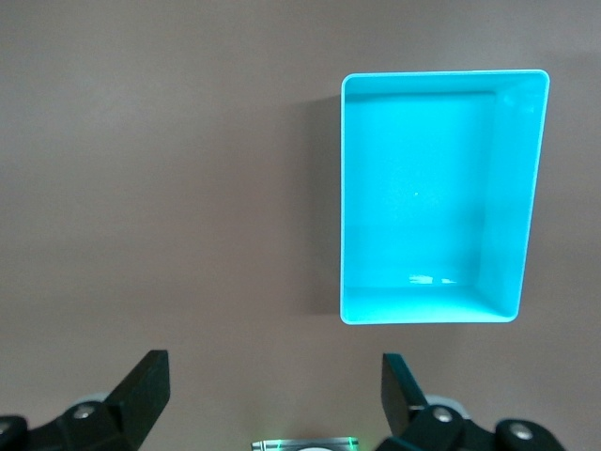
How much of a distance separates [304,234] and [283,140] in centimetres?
14.8

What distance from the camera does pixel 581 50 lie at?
50.4 cm

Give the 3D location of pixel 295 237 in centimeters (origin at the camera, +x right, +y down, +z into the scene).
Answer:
(-1.2, 1.6, 57.7)

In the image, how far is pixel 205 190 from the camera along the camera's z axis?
56.1 centimetres

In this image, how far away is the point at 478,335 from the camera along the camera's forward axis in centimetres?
61.3

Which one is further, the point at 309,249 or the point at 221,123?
the point at 309,249

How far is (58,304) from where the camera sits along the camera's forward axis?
0.612 m

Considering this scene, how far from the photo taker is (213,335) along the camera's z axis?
0.622 metres

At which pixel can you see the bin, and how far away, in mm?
(351, 197), 558 mm

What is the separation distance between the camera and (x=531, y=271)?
1.912ft

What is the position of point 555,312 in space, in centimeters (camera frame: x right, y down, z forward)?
(42.1, 14.2, 60.0)

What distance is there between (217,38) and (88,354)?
568 millimetres

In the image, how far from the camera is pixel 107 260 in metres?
0.592

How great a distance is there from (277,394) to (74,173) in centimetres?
49.9

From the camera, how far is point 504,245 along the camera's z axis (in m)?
0.512

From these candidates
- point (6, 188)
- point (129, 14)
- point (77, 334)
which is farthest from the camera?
point (77, 334)

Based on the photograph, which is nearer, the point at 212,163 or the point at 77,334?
the point at 212,163

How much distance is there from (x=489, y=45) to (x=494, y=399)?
0.586 metres
